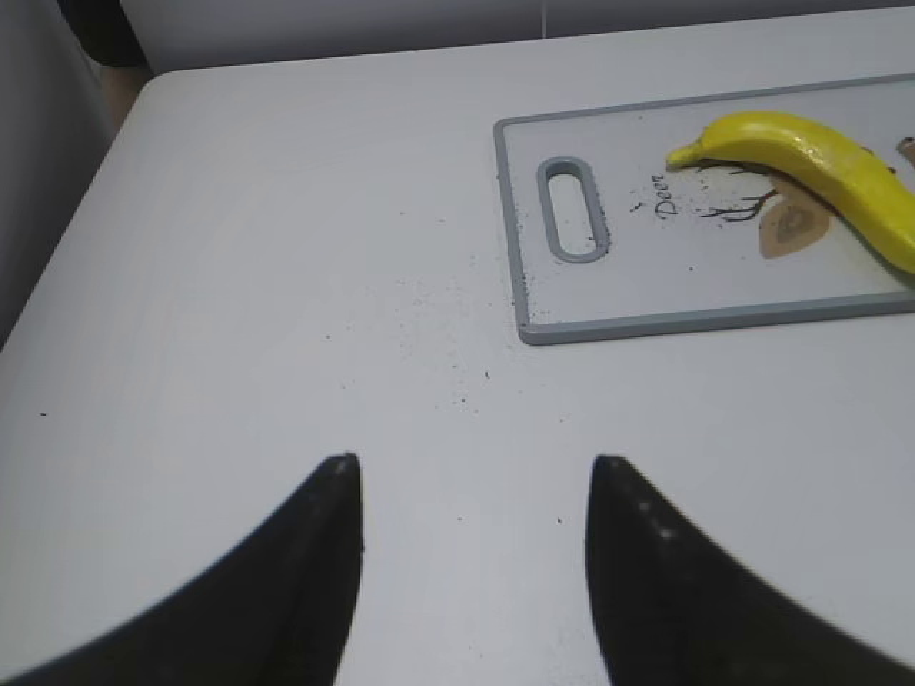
Q: What's the left-right separation from the fingertips to the plastic banana near 815,159?
Options: 0.223 metres right | 0.223 metres left
A: 0.223 metres right
Q: side-to-side offset of the cutting board near 686,319 from fingertips
Options: 0.129 metres left | 0.129 metres right
A: 0.129 metres right
Q: Depth estimate for the cutting board near 686,319, please.
Options: 0.245 metres | 0.416 metres | 0.706 metres
A: 0.416 metres
Q: vertical gripper-frame offset to the plastic banana near 815,159?
A: 0.011 metres up
